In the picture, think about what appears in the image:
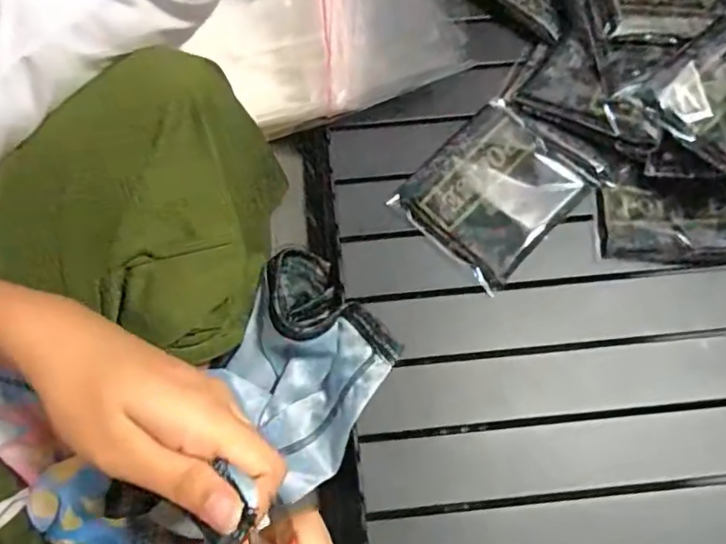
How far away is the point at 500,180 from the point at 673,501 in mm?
296

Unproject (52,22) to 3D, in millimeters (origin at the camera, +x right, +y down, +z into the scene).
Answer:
(-197, -158, 356)

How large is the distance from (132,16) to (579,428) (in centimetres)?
45.2

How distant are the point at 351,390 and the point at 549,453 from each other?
0.546 ft

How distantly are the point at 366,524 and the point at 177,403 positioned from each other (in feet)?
0.871

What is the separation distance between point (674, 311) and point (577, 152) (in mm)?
166

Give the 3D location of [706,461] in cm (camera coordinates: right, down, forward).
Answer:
(27.5, 15.2, 44.9)

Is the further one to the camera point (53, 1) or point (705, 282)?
point (705, 282)

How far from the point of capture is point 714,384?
18.45 inches

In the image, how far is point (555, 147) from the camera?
1.704ft

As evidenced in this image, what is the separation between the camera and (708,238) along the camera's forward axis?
1.588 feet

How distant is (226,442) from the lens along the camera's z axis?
0.222m

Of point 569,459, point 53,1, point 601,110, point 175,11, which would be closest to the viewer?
point 53,1

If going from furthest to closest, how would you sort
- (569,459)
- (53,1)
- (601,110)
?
(601,110) → (569,459) → (53,1)

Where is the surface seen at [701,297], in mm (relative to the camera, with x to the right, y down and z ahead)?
(298, 22, 493)

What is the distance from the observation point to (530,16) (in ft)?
1.867

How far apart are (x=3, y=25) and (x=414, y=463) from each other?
421 millimetres

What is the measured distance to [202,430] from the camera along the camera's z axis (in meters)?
0.222

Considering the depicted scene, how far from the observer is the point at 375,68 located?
518 mm

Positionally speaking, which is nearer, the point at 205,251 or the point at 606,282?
the point at 205,251

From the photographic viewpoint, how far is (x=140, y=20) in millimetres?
382

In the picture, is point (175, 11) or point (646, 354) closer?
point (175, 11)

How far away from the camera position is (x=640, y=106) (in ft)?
1.582
